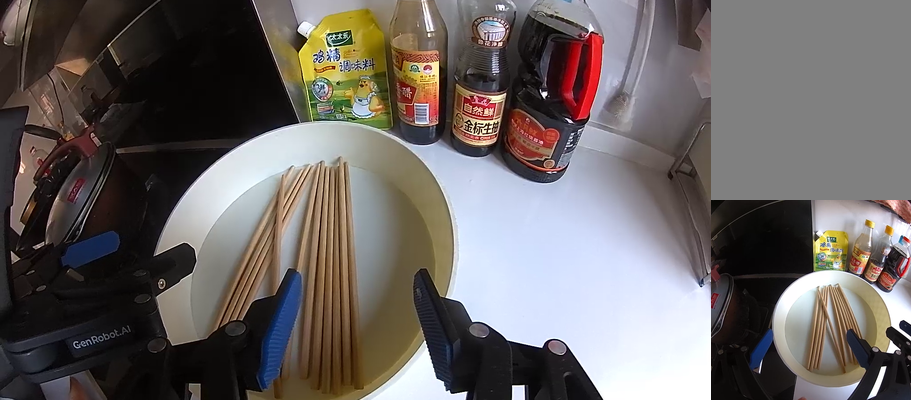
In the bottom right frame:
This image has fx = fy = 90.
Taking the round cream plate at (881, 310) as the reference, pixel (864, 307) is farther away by 4 centimeters.
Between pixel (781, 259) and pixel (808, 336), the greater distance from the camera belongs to pixel (781, 259).
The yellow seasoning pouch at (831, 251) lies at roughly 32 centimeters from the camera.
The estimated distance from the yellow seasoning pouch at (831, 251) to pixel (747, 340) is 40 centimeters.
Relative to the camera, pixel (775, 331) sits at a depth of 17 centimeters.
